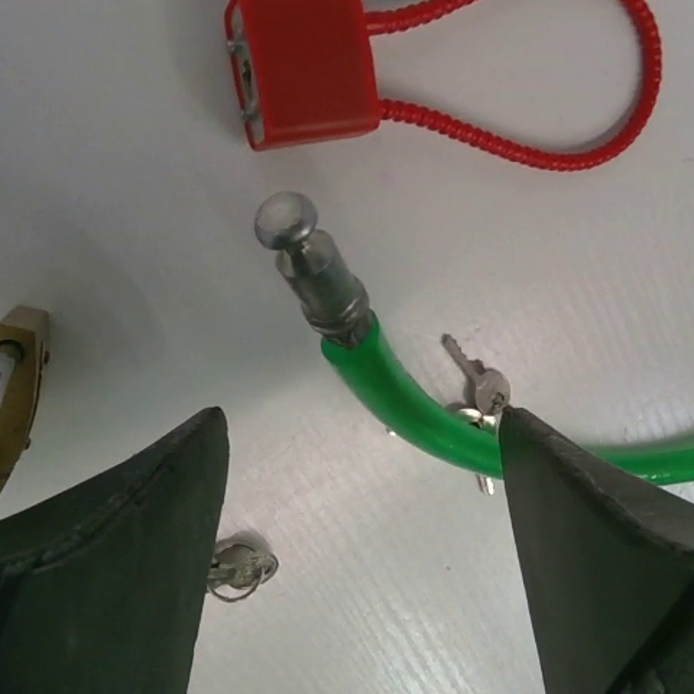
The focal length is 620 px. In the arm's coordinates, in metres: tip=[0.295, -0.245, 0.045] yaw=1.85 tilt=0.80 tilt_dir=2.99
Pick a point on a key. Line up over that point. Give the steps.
Key: pixel (492, 391)
Going straight down, the gripper lands at: (318, 393)
Error right in the picture ≈ 0.059 m
Error up in the picture ≈ -0.005 m
Picture right, in the arm's axes = (cos(yaw), sin(yaw)) = (cos(1.85), sin(1.85)) = (-0.276, 0.961)
Picture up, in the arm's axes = (-sin(yaw), cos(yaw)) = (-0.961, -0.276)
Move = error right × picture right + error up × picture up = 0.059 × (-0.276, 0.961) + (-0.005) × (-0.961, -0.276) = (-0.011, 0.058) m
New position = tip + move = (0.295, -0.245) + (-0.011, 0.058) = (0.284, -0.187) m
Length of the move = √((-0.011)² + 0.058²) = 0.059 m
Lined up before moving (within 0.02 m)? 0.059 ≥ 0.02, so no
